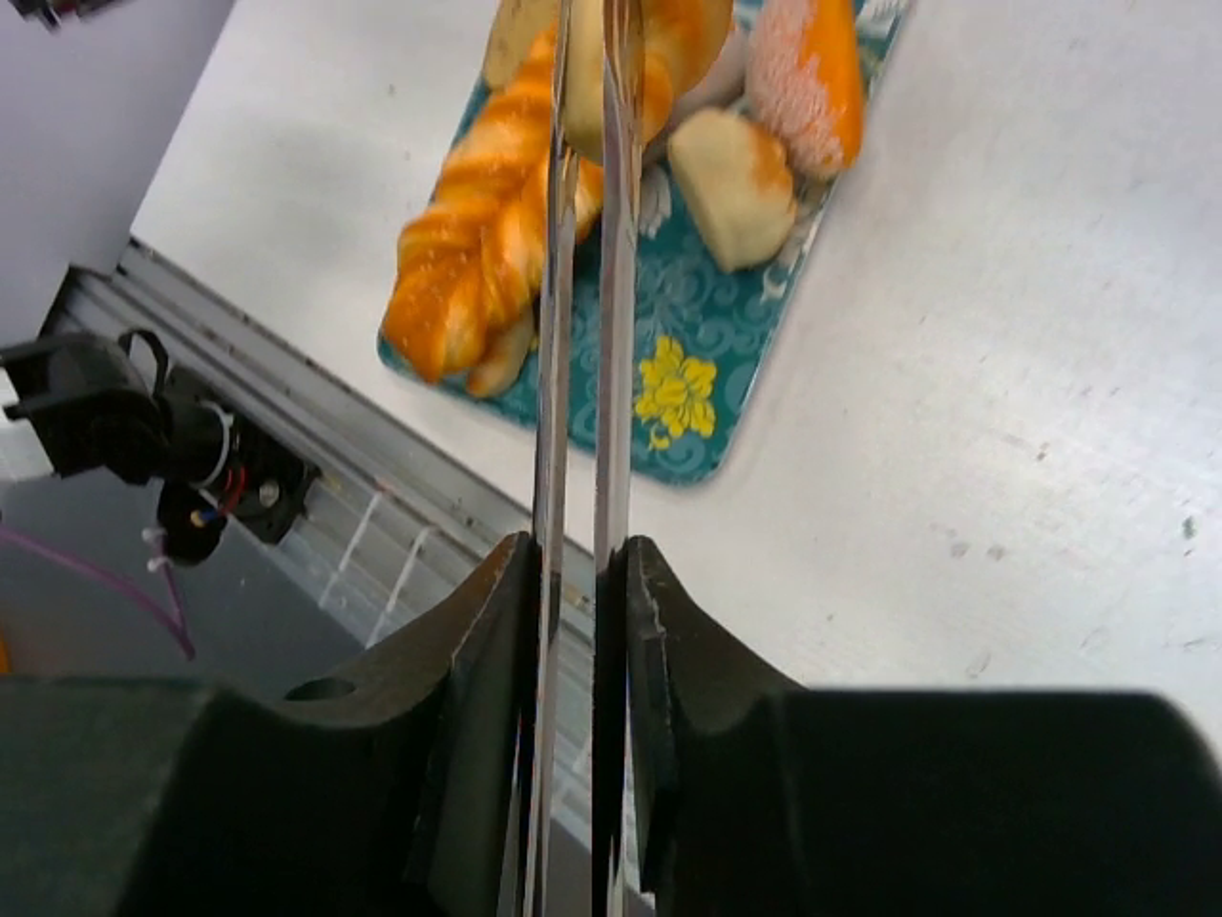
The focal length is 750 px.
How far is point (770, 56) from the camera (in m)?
0.36
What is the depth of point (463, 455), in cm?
48.4
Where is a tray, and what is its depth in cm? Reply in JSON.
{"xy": [707, 323], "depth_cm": 41.7}
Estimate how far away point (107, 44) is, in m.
0.66
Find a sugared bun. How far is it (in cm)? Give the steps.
Pixel: (804, 71)
Edges: (747, 89), (862, 89)
Size in the image = 862 - 747 = 115 px
Actual size ≈ 5.4 cm
Distance from the camera = focal length × actual size / size in the image = 750 × 5.4 / 115 = 35.2 cm
